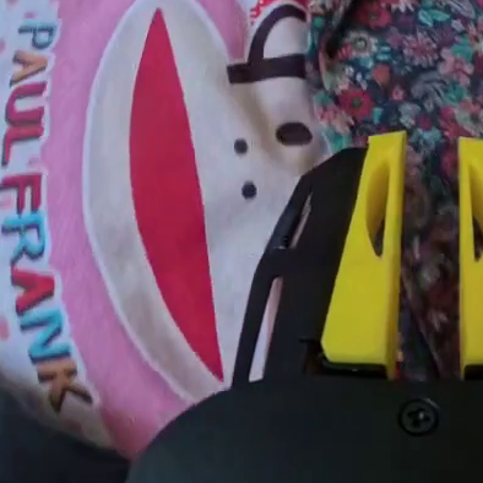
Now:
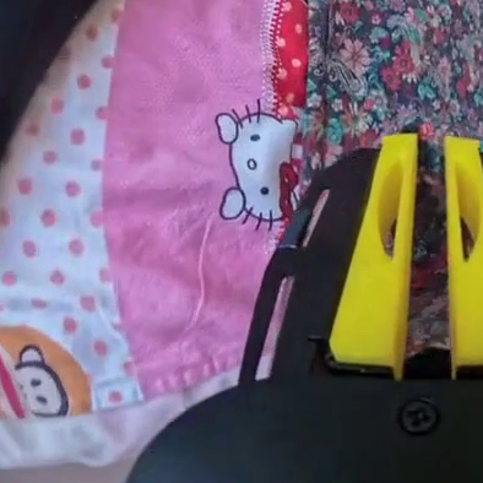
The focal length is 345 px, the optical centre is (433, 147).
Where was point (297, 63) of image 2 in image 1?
hidden
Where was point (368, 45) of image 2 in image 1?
out of view
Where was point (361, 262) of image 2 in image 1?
moved
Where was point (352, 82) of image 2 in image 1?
out of view
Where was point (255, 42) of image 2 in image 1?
hidden
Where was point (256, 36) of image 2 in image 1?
hidden
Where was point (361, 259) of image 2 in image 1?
moved
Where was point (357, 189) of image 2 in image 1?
on the gripper
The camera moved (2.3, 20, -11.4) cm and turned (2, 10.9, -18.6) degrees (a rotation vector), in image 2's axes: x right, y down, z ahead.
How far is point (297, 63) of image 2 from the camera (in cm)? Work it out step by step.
Match in image 1: hidden, so can't triangulate
Depth ≈ 24.6 cm
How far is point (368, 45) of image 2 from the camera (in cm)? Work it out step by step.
Match in image 1: out of view, so can't triangulate
Depth ≈ 31.0 cm
